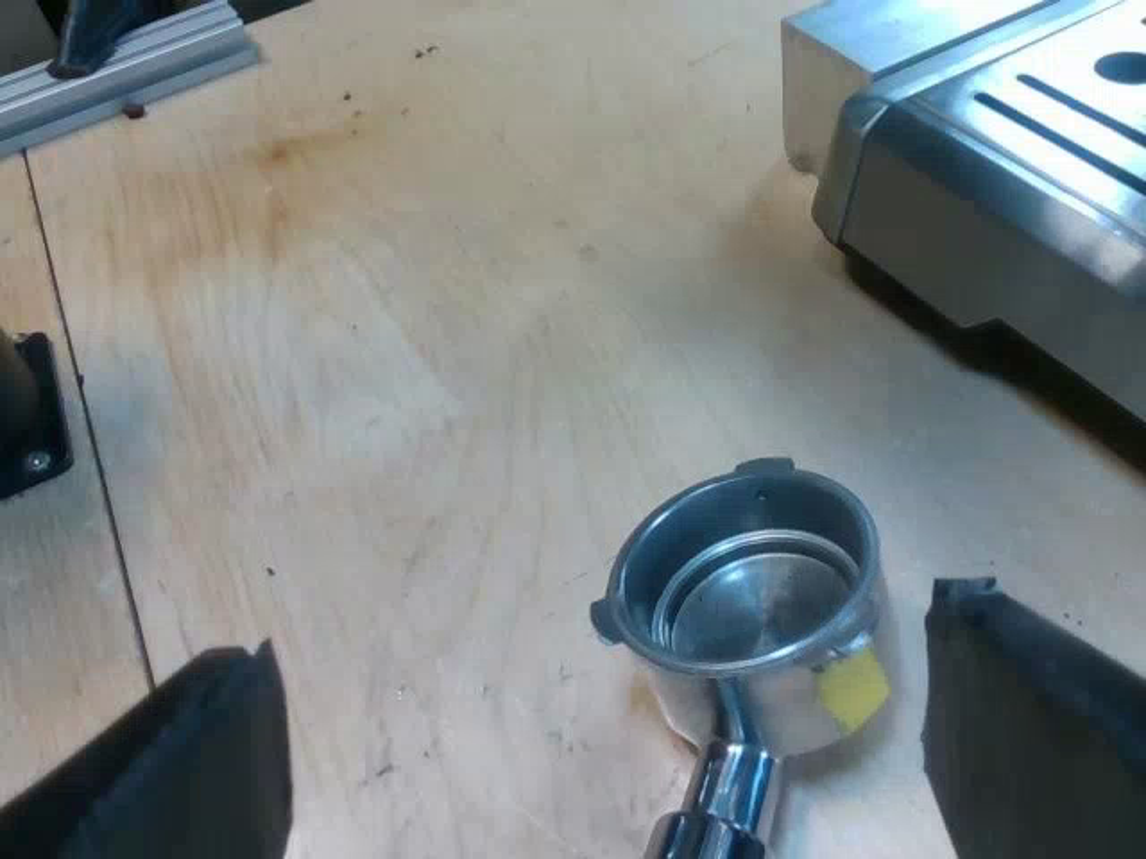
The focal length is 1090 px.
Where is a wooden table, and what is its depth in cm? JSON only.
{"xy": [448, 358], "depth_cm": 36.0}
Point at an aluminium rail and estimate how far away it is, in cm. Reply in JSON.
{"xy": [126, 72], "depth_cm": 51.4}
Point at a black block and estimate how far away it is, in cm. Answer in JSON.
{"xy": [29, 410], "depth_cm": 36.0}
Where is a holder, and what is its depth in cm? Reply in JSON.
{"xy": [752, 609], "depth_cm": 25.2}
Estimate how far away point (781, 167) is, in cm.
40.6
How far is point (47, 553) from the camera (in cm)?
32.6
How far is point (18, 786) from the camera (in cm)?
27.1
